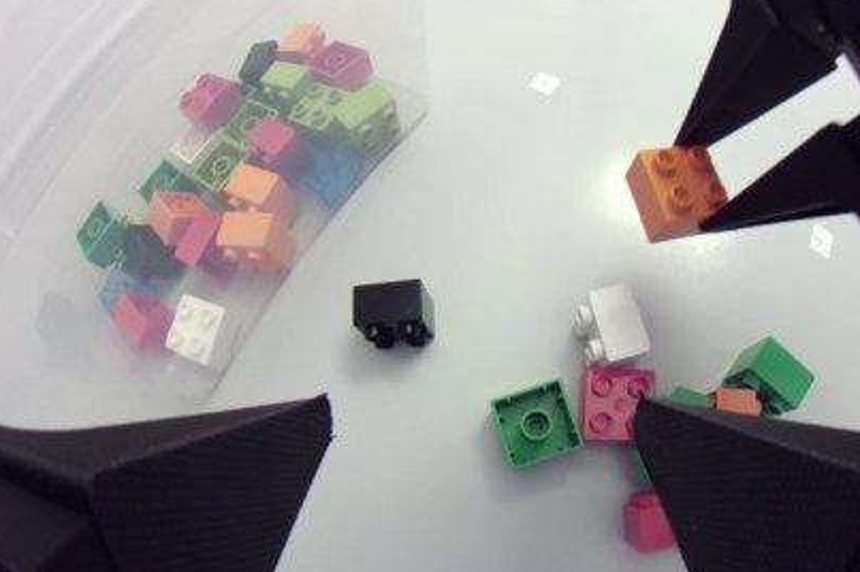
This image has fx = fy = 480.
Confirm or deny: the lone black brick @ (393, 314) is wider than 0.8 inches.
yep
